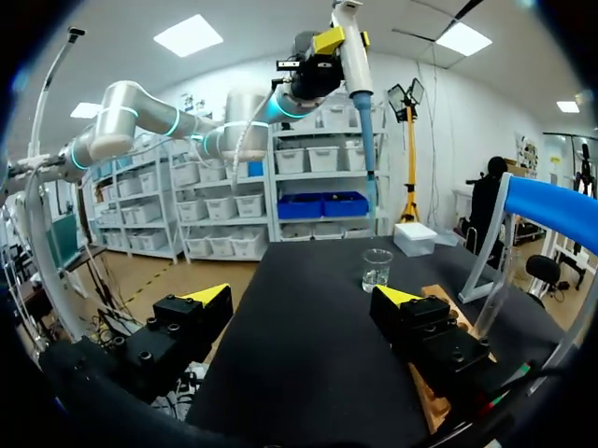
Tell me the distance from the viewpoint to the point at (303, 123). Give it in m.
1.76
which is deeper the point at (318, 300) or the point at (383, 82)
point at (383, 82)
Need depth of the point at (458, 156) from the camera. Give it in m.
2.06
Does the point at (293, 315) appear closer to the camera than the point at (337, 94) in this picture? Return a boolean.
True
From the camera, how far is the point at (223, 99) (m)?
2.10
